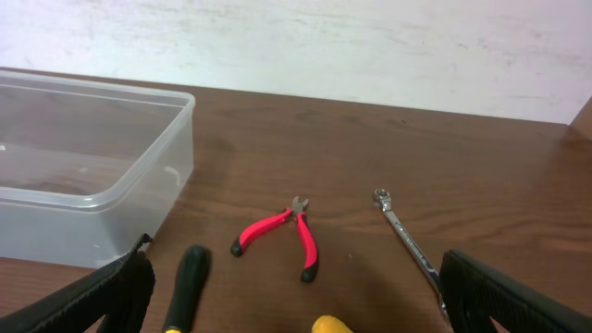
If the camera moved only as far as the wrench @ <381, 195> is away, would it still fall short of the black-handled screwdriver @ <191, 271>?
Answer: no
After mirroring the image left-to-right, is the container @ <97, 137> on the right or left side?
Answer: right
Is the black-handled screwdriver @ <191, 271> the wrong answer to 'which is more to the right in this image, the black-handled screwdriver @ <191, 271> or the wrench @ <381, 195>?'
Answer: yes
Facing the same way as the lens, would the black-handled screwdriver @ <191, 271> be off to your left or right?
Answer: left
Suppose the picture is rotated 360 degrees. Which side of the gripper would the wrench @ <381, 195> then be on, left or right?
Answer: right
